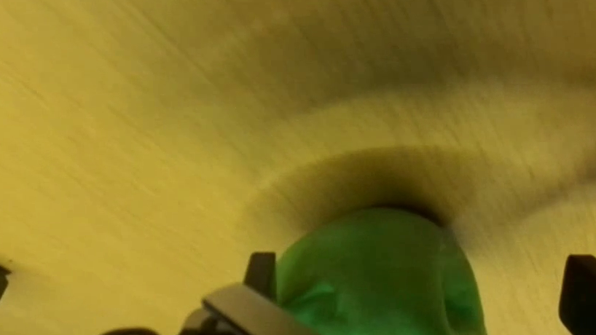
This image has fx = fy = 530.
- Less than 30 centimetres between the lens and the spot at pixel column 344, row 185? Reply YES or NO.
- YES
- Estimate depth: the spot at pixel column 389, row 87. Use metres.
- Its depth is about 0.143 metres.
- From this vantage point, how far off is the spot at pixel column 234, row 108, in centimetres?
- About 16.1 centimetres from the camera.
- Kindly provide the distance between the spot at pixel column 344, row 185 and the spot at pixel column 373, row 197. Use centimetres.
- Estimated: 1.2 centimetres.
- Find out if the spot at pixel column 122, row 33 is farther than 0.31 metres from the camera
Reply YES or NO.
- NO
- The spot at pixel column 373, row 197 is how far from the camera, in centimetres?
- I'd say 18.7 centimetres.
